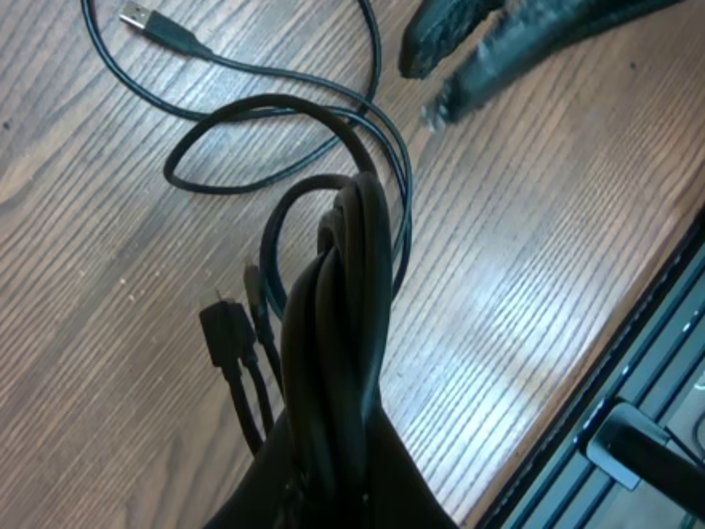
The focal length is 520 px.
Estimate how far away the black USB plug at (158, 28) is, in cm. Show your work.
Real size: about 5.3 cm
Edge pixels: (121, 10), (212, 55)
Size in pixels = sqrt((212 - 121)^2 + (55 - 10)^2) = 102 px
Distance = focal length * real size / size in pixels = 520 * 5.3 / 102 = 27.0 cm
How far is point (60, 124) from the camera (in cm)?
28.4
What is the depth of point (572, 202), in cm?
34.1
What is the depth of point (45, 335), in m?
0.293
